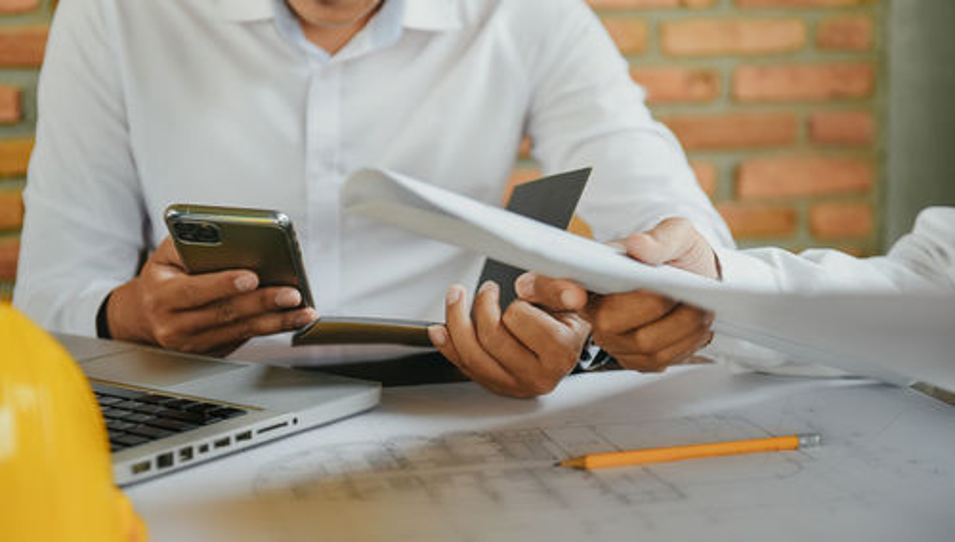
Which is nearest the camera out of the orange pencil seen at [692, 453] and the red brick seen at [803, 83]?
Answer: orange pencil
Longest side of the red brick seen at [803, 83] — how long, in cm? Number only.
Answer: 19.7
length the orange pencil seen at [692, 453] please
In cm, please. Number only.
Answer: 16.4
